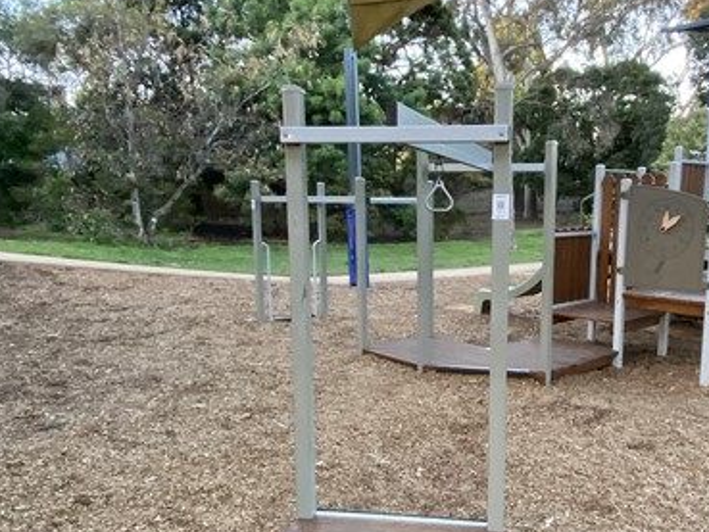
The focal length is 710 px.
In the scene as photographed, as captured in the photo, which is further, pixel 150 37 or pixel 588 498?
pixel 150 37

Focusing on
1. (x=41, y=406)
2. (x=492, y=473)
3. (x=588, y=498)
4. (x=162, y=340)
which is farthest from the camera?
(x=162, y=340)

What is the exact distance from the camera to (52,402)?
16.2 feet

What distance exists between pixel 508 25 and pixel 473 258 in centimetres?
1079

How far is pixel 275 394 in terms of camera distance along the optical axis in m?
5.06

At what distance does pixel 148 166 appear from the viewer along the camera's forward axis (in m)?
15.2

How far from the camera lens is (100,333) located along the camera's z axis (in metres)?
7.00

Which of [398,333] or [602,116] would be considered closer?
[398,333]

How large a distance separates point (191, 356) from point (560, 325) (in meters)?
3.95

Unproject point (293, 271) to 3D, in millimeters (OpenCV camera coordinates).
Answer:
(-209, 24, 2590)

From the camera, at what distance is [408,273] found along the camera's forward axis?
1218 cm

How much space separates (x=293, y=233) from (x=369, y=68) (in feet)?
51.1

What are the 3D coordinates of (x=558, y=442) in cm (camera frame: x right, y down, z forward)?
(118, 103, 397)

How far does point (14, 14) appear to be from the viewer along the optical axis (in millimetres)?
21123

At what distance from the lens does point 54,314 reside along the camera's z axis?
25.2 feet

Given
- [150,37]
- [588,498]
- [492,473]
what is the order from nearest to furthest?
[492,473]
[588,498]
[150,37]

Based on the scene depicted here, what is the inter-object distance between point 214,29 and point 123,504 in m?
15.6

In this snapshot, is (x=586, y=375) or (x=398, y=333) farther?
(x=398, y=333)

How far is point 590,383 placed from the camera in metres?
5.19

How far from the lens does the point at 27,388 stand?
17.0 ft

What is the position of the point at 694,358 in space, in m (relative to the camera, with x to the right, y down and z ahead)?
(2.98, 0.80, 5.89)

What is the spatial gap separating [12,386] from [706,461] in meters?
4.53

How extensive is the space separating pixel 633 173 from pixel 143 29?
10.4 metres
